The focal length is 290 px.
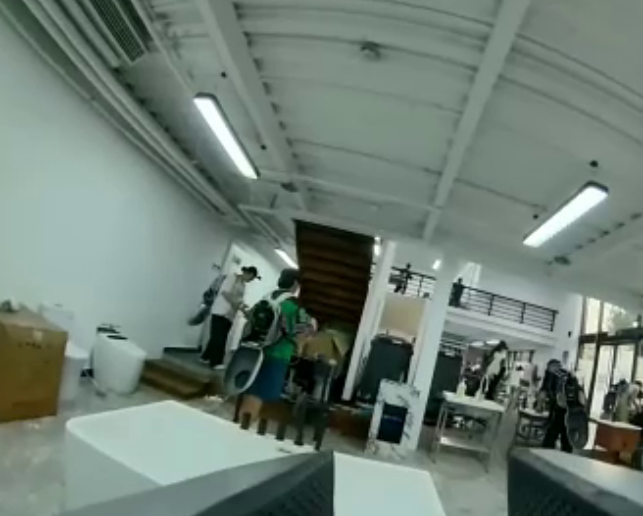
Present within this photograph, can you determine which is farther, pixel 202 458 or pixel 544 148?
pixel 544 148

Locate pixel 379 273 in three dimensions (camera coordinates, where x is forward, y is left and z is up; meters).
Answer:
(4.258, -0.821, -0.217)

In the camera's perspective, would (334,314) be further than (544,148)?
Yes

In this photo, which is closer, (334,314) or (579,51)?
(579,51)

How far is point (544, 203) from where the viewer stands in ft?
7.852

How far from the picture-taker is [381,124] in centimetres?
246.1

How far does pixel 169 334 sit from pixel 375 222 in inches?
136.51

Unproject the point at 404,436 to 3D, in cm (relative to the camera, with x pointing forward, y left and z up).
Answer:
(276.7, -81.2, -194.3)

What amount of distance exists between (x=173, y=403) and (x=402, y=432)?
7.711 feet

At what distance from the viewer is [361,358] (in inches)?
154.95

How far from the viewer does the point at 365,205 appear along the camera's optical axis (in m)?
3.979

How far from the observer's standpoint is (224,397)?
12.532ft

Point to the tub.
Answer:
(142,438)

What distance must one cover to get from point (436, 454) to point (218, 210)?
475.6cm

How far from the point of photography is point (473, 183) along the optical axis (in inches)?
104.51

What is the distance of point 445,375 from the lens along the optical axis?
3.501 metres

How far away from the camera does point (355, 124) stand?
102.28 inches

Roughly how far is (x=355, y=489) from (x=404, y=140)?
258.3 cm
